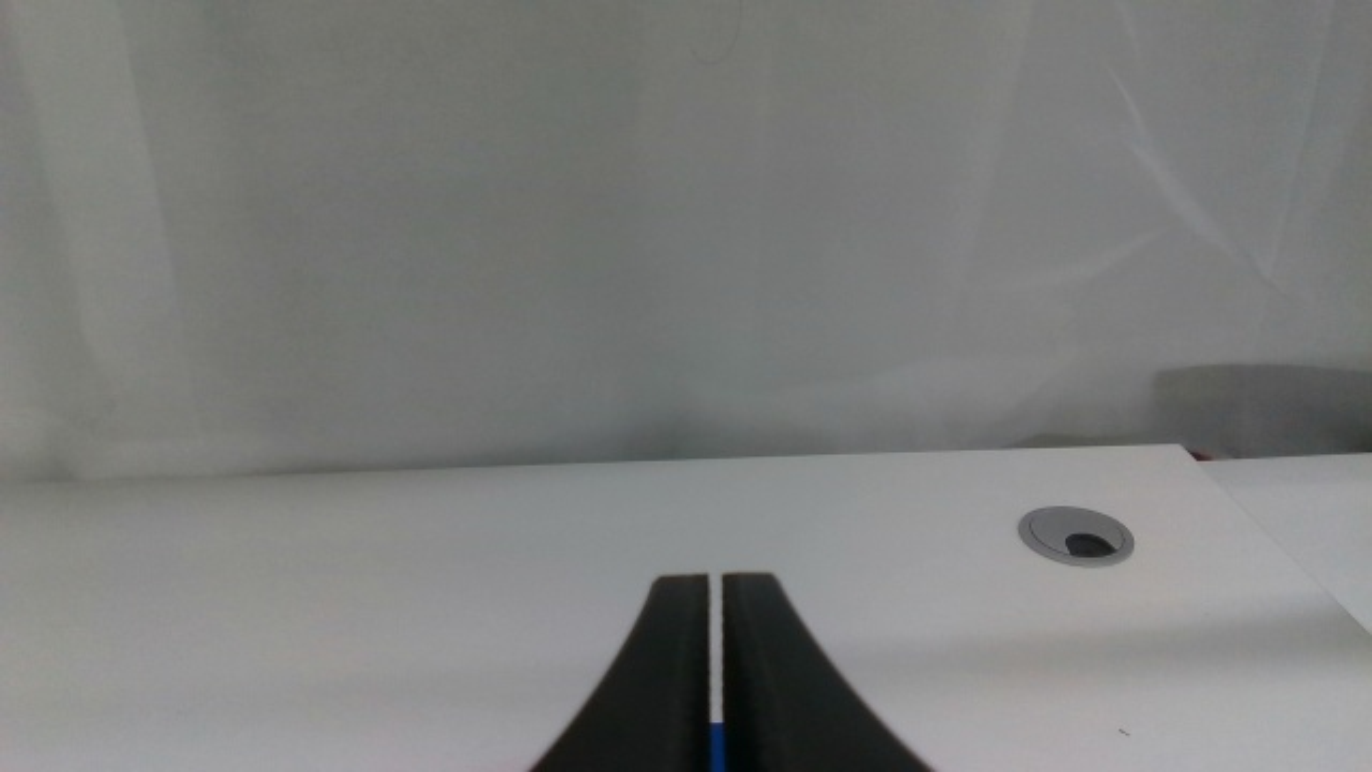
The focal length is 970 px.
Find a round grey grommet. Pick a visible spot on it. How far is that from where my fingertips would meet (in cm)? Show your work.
Where the fingertips would meet: at (731, 652), depth ~ 11.9 cm
Round grey grommet: at (1079, 537), depth ~ 51.3 cm
Forward = object depth - fingertip depth = 51.3 - 11.9 = 39.4 cm
Right of the fingertips ~ 20.8 cm
Down from the fingertips ~ 4.5 cm
Distance = sqrt(forward**2 + right**2 + down**2) = sqrt(39.4**2 + 20.8**2 + 4.5**2) = 44.8 cm
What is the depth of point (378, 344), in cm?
58.5
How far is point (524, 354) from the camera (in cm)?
59.6
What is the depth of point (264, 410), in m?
0.595
